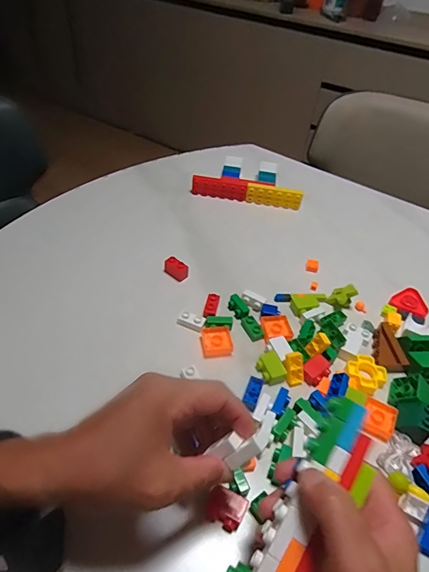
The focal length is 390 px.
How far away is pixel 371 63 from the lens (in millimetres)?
1516

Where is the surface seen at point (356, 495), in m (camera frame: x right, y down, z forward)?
(0.091, 0.134, 0.249)

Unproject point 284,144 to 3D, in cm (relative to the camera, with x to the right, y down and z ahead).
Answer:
(32.5, -65.1, 179.1)

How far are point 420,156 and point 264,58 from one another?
0.811m

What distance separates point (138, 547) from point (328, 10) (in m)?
2.347

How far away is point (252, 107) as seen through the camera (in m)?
1.695

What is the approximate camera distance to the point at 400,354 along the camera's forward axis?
45.6 cm

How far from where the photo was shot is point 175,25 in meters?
1.324

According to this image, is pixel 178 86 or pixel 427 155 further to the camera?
pixel 178 86

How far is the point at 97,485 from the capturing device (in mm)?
232

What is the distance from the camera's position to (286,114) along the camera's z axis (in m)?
1.703

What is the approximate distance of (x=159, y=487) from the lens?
23.9cm

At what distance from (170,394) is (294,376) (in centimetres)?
20.5

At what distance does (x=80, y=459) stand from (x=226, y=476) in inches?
4.00

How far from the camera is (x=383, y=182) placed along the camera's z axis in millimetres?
1118

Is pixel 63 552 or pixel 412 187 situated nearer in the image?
pixel 63 552

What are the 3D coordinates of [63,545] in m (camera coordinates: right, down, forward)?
(-0.113, 0.194, 0.290)

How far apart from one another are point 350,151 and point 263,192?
58.7 cm

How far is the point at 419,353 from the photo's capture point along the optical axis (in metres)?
0.437

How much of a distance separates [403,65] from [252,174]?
1.185m

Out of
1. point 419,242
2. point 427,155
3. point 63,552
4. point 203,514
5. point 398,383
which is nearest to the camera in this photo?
point 63,552

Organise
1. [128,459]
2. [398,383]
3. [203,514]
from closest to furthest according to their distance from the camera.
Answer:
[128,459] → [203,514] → [398,383]

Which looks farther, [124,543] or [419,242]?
[419,242]
